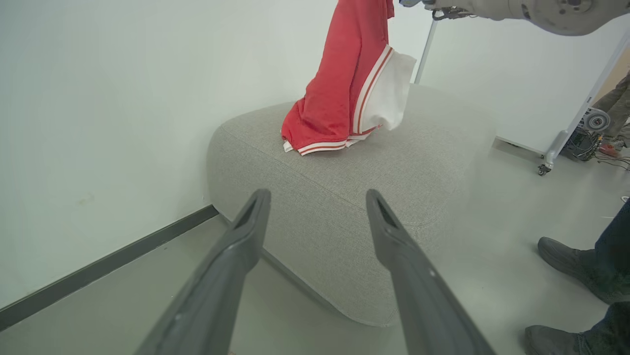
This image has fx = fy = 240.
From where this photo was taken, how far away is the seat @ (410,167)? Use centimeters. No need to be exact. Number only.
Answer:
46
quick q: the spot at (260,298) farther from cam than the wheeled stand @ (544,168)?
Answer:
No
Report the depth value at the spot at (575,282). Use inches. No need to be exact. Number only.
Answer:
28
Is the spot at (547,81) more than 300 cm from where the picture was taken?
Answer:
No
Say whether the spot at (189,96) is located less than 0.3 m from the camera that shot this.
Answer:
No
